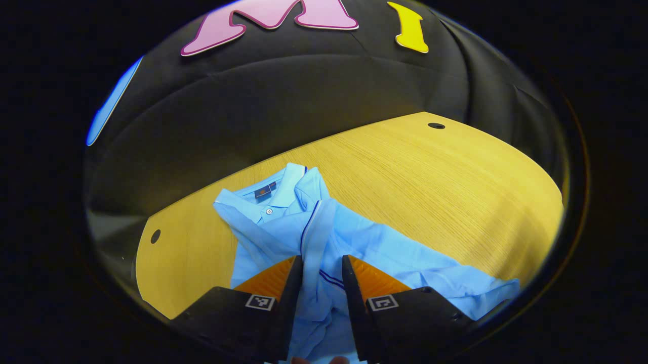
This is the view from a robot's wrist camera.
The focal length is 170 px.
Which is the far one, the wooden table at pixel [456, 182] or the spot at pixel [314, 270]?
The wooden table at pixel [456, 182]
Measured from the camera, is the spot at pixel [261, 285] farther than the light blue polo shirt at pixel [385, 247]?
No
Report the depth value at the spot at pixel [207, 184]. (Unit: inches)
12.7 in
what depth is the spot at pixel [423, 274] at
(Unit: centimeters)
10.5 cm
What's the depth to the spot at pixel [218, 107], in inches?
8.4 in
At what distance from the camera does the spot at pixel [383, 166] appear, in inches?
10.0 in
